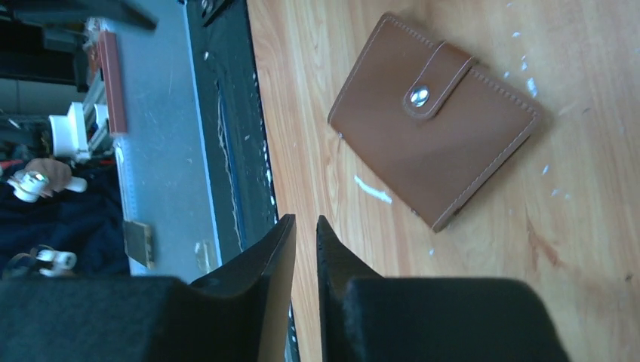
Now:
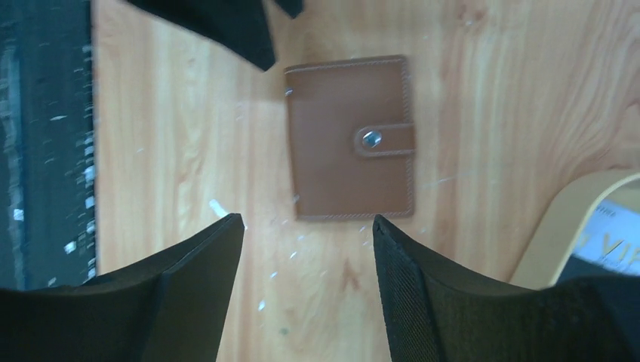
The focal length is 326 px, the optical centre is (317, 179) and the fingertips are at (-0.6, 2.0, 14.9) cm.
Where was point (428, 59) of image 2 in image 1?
out of view
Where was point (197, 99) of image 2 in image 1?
[325, 80]
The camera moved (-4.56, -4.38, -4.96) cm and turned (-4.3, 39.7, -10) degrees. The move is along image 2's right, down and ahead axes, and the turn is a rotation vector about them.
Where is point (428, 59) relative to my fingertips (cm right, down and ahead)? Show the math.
In image 1: out of view, so can't triangulate
Depth by eye ≈ 21.5 cm
Right of the camera = (x − centre x) × depth / focal length = (428 − 317) × 21.5 / 326 = 7.3 cm
Down from the camera = (y − centre y) × depth / focal length = (59 − 179) × 21.5 / 326 = -7.9 cm
Offset = (right, down, depth) − fingertips = (7.3, -7.9, 21.5) − (-0.6, 2.0, 14.9) = (7.9, -9.9, 6.6) cm
If I closed now, would that point be between the fingertips? no
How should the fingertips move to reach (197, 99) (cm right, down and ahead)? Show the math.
In image 1: (325, 80)
Lens distortion: small
Corrected for the turn = (325, 80) rotated by (4.3, -39.7, 10) degrees = (85, 3)
Shift in x = 85 − 197 = -112 px
Pixels from centre = 85 − 317 = -232 px
Depth = (focal length × move right − pixels from centre × move ahead) / shift = (326 × (-4.56) − (-232) × (-4.96)) / (-112) = (-1486.56 − 1150.72) / (-112) = -2637.28 / (-112) = 23.5 cm
Right of the camera = (x − centre x) × depth / focal length = (197 − 317) × 23.5 / 326 = -8.7 cm
Down from the camera = (y − centre y) × depth / focal length = (99 − 179) × 23.5 / 326 = -5.8 cm
Offset = (right, down, depth) − fingertips = (-8.7, -5.8, 23.5) − (-0.6, 2.0, 14.9) = (-8.1, -7.8, 8.6) cm
If I closed now, would that point be between the fingertips? no
